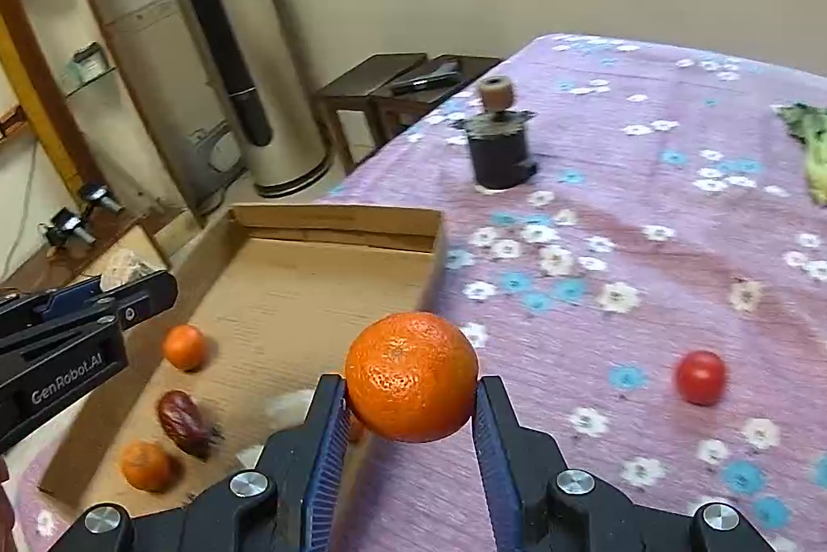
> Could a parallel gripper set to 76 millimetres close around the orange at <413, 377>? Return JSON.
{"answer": true}
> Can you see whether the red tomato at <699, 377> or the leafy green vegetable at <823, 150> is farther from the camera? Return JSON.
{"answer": "leafy green vegetable"}
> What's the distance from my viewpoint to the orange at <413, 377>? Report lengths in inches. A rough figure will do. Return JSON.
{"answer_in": 4}
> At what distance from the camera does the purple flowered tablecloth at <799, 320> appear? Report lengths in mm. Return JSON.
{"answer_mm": 240}
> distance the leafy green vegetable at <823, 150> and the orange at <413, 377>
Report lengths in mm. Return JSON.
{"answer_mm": 465}
